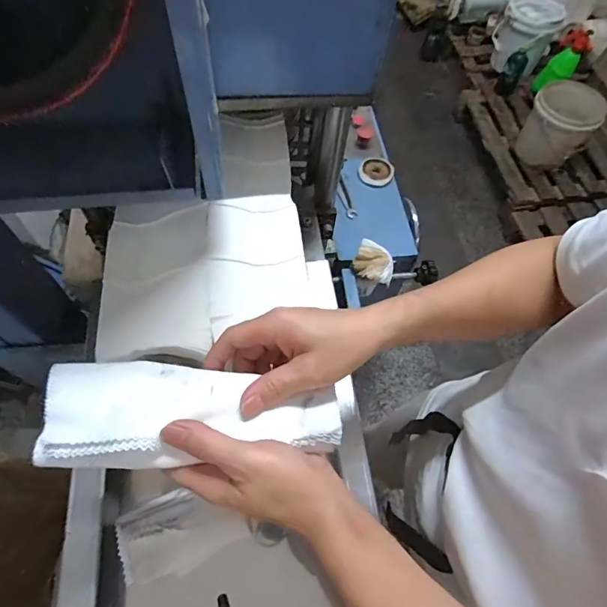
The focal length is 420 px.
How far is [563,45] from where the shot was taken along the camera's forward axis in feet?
6.802

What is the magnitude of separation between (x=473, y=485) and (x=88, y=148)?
0.482 m

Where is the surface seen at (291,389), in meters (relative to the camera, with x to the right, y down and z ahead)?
(-0.009, 0.066, 0.319)

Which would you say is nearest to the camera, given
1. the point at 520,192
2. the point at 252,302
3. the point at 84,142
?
the point at 84,142

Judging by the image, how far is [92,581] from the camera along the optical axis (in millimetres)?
392

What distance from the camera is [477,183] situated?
188.5 centimetres

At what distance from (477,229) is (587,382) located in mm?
1684

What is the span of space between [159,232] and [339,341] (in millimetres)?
284

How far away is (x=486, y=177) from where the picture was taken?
188.6cm

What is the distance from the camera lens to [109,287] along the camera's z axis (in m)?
0.458

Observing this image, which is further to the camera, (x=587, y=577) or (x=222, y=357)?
(x=222, y=357)

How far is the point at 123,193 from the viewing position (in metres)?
0.426

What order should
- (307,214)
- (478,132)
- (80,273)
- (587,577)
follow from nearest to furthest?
1. (587,577)
2. (307,214)
3. (80,273)
4. (478,132)

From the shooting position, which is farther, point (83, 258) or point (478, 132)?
point (478, 132)

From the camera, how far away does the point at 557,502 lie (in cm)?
29.1

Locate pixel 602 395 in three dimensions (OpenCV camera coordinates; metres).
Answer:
(0.206, 0.063, 0.287)

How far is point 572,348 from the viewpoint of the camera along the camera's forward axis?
34.4cm

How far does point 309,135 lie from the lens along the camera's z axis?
2.135ft

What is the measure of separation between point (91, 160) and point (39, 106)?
5.7 cm

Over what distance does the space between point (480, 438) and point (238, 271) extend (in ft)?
1.017

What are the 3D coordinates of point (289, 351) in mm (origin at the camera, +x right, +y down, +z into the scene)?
(-11, 37, 325)

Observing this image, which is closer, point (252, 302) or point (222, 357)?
point (222, 357)

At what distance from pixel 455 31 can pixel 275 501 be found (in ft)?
9.276
